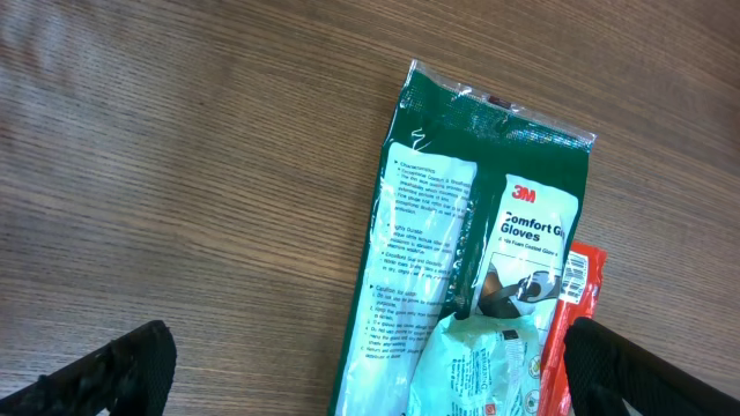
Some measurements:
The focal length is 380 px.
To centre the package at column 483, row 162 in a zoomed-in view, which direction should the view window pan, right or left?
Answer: Right.
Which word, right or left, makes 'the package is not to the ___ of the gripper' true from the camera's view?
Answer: Left.
